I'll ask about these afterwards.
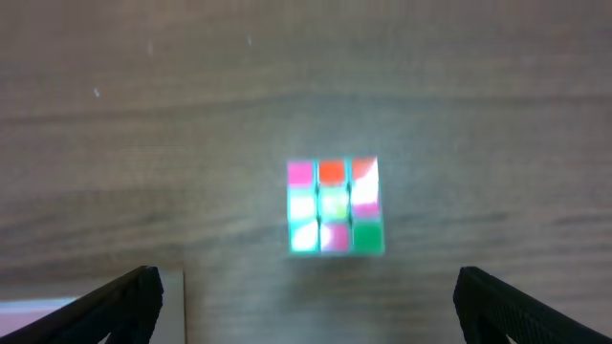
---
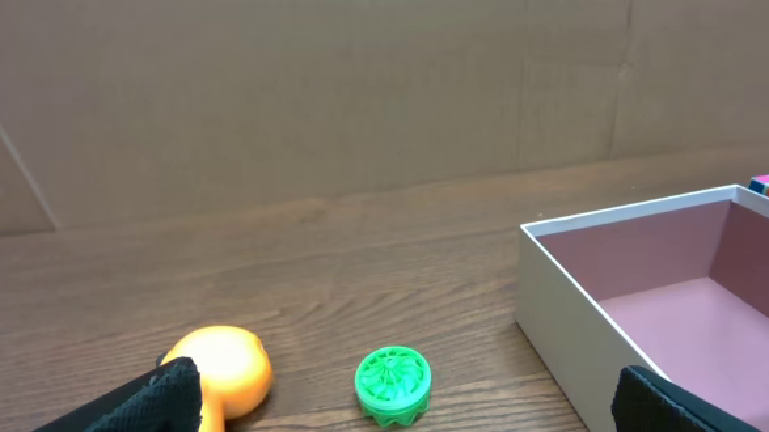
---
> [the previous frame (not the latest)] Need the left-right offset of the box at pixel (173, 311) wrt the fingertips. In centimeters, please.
Left by 10.0 centimetres
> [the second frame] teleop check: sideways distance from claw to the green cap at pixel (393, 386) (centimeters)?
Left by 1.1 centimetres
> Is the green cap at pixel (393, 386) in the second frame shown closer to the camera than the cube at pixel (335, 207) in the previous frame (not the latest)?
No
